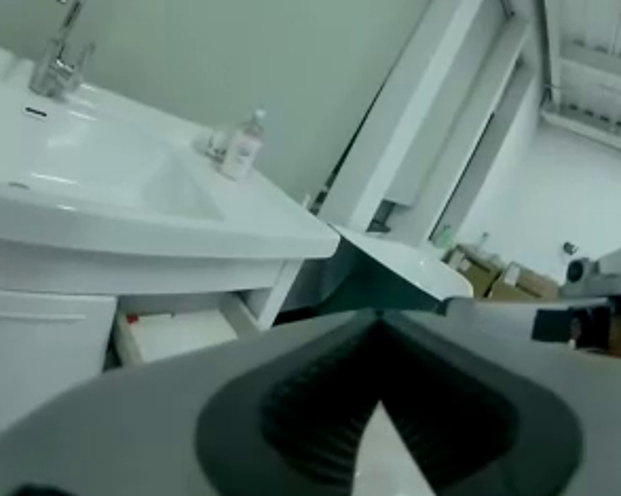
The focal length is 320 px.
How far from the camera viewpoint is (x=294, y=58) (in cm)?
103.8

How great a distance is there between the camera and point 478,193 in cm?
261.0

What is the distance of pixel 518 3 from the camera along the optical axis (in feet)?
5.119

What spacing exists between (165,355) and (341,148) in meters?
1.224

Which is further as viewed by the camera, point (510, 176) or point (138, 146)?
point (510, 176)

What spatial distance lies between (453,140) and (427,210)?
1.839 ft

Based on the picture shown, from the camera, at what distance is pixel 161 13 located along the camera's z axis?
705mm

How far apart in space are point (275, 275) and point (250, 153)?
0.941ft

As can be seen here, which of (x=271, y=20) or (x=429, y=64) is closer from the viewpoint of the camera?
(x=271, y=20)

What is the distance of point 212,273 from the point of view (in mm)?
519

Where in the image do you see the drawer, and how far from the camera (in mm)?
(178,332), 610 mm

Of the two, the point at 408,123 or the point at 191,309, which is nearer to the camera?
the point at 191,309

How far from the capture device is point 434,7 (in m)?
1.226

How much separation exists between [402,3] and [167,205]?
1360mm

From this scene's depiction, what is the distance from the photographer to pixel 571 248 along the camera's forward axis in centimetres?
304.1

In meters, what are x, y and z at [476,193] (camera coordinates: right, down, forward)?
(1.500, -0.451, 2.620)

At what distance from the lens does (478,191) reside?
2.608m

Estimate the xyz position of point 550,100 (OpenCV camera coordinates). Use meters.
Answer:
(2.860, -1.659, 2.828)
